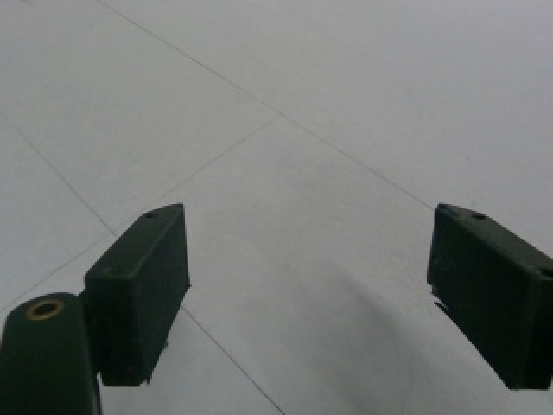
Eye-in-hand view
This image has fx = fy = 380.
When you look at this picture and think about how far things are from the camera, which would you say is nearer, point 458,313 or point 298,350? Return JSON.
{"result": "point 458,313"}
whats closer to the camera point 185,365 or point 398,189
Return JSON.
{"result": "point 185,365"}
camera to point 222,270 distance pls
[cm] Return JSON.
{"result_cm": 13.4}
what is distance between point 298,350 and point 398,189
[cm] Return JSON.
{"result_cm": 7.9}
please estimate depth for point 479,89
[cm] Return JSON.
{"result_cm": 19.9}
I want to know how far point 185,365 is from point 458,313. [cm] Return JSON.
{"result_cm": 7.9}
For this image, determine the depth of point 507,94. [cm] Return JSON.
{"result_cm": 19.7}
